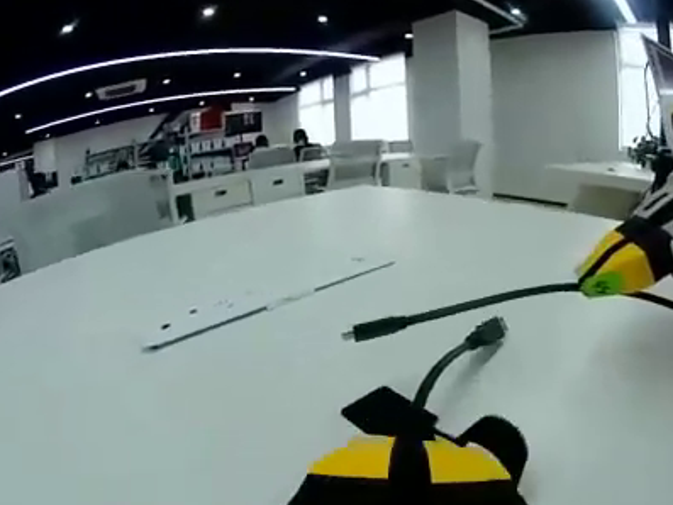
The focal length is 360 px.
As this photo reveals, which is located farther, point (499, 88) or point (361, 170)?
point (499, 88)

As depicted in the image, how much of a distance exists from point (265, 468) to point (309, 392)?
62 millimetres

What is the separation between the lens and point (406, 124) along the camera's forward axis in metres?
5.394

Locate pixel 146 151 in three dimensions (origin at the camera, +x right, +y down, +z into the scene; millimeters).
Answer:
(-3473, -1794, 5605)

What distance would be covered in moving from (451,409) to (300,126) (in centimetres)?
625.0

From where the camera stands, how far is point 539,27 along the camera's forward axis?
3.622 metres

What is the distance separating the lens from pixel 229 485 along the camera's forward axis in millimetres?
138

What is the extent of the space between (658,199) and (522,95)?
17.160 ft

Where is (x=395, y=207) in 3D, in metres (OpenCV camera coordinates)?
(0.118, -0.090, 0.707)

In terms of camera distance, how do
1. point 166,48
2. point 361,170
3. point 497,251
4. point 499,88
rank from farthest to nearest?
point 499,88
point 166,48
point 361,170
point 497,251

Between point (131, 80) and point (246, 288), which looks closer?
point (246, 288)

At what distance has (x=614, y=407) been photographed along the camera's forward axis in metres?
0.138

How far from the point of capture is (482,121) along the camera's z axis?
3.938 meters

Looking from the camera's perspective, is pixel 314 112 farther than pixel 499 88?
Yes

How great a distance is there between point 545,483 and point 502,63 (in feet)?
18.686

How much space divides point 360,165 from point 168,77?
4.869m

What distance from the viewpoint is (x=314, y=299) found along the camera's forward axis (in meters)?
0.330

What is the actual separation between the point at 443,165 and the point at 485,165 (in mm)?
1313

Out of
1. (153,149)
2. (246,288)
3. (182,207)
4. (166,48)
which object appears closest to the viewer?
(246,288)

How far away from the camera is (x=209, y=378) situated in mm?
223

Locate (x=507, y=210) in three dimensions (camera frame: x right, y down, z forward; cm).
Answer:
(31.9, -8.1, 61.5)

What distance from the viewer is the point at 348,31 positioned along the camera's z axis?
4476mm

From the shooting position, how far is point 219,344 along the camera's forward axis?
267mm
